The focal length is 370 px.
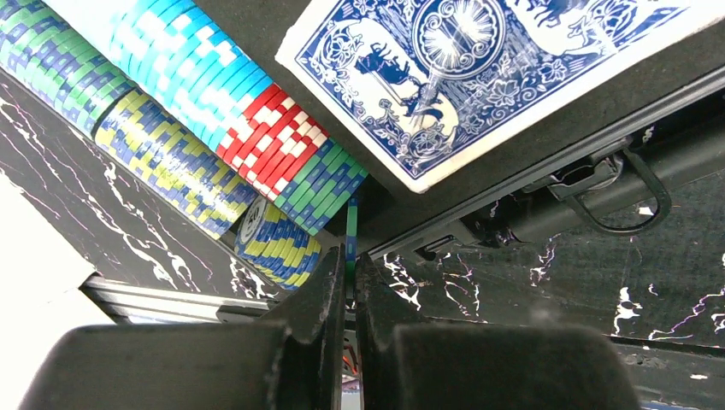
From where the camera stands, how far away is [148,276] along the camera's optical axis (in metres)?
0.395

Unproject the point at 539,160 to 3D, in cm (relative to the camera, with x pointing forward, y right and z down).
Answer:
(11.2, 5.6, -1.5)

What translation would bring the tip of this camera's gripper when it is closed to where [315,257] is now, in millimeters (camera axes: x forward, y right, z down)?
(27, -17, 6)

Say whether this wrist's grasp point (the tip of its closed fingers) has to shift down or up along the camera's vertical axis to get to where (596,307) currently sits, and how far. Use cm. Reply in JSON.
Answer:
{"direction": "down", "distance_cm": 3.9}

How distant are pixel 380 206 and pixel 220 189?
2.79 inches

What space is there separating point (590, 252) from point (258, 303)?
0.901ft

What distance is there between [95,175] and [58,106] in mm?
179

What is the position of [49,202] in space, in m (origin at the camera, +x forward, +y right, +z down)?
(0.364, -0.306, -0.006)

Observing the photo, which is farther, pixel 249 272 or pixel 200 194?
pixel 249 272

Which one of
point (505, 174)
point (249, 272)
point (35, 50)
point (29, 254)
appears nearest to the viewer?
point (505, 174)

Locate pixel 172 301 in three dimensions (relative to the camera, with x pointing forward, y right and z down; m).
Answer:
(0.418, -0.209, 0.105)

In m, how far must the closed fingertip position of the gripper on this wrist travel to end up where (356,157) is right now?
0.040

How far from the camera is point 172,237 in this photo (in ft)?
1.058

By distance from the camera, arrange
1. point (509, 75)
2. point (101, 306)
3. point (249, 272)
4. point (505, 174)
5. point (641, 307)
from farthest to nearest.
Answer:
point (101, 306), point (249, 272), point (641, 307), point (505, 174), point (509, 75)

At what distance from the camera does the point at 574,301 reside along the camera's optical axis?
8.42 inches

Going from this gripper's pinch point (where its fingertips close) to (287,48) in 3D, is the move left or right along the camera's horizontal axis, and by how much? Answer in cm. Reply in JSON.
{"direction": "left", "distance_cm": 1.8}

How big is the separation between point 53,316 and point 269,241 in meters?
0.433

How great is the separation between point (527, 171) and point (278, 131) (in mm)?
83

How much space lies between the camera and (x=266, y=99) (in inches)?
4.88

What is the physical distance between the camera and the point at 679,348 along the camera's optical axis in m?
0.211

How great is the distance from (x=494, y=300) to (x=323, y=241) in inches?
5.05

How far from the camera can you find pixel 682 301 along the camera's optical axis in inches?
7.43

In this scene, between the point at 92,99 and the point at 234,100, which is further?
the point at 92,99

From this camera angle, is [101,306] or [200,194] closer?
[200,194]

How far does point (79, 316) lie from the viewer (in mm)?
462

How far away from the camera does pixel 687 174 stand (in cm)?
12.9

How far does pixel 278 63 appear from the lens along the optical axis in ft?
0.393
